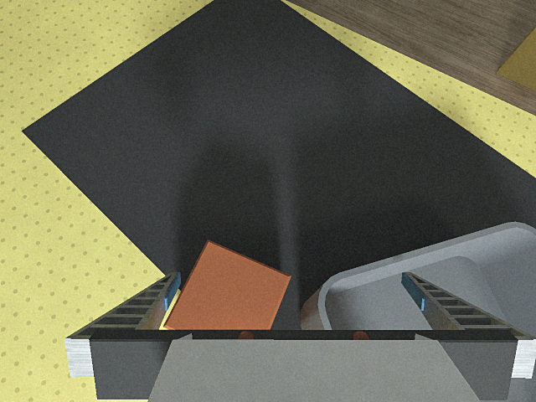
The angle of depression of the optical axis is 66°.
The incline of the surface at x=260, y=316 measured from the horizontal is 0°.
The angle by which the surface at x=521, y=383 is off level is 0°.
